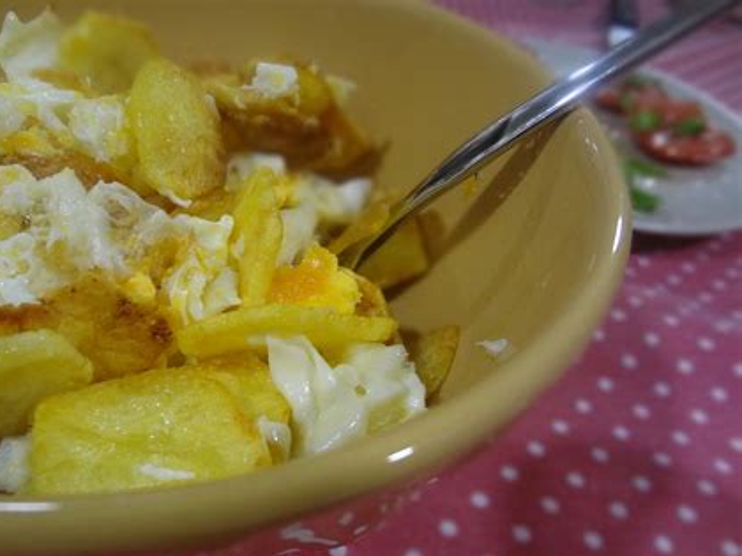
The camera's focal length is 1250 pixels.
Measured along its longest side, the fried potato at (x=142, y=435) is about 1.9 inches.
